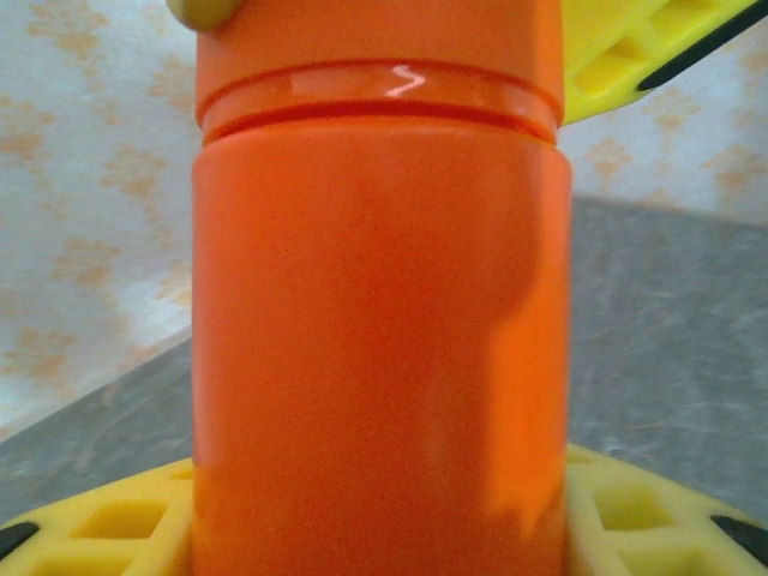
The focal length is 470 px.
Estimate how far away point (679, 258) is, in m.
0.447
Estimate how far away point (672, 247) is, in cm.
46.5
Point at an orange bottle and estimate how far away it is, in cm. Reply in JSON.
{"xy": [378, 337], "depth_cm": 5.0}
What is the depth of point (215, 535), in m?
0.058
